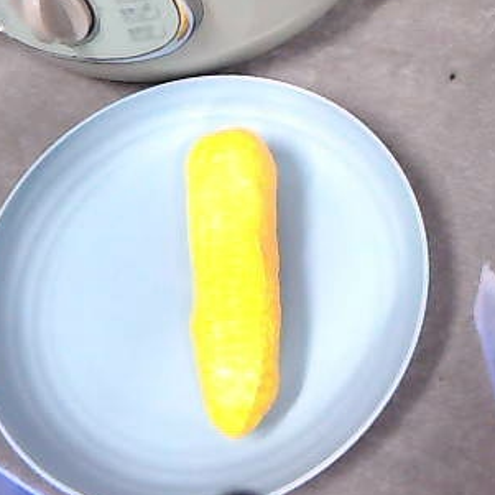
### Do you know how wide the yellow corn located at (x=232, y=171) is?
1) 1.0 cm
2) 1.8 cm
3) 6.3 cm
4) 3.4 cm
4

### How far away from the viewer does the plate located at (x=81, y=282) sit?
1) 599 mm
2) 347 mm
2

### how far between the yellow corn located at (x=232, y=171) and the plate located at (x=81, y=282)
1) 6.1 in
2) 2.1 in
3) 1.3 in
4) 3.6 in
4

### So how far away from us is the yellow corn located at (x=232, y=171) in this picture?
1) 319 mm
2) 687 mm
1

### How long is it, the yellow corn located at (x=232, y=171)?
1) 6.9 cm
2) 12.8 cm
2

